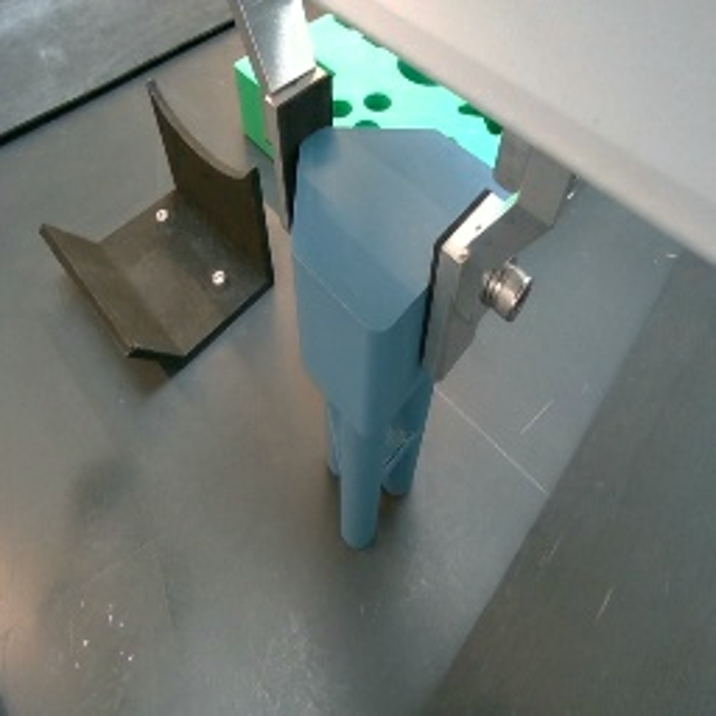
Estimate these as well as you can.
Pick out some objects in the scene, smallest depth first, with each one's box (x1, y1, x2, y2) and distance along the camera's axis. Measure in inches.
1. black curved bracket: [39, 81, 274, 361], 12.3 in
2. green block with holes: [235, 14, 501, 165], 13.9 in

